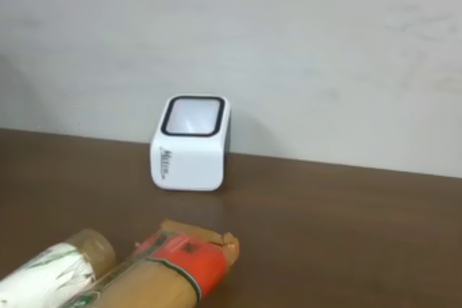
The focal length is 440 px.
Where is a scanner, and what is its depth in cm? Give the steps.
Location: (191, 144)
Endpoints: (152, 139), (227, 146)
Span in pixels = √((227 − 152)² + (146 − 139)²) = 75 px
Real span ≈ 9.7 cm
Distance from the camera = focal length × real span ÷ span in pixels = 440 × 9.7 ÷ 75 = 56.9 cm
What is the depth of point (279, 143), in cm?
67.3
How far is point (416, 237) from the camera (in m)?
0.482
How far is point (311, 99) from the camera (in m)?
0.629
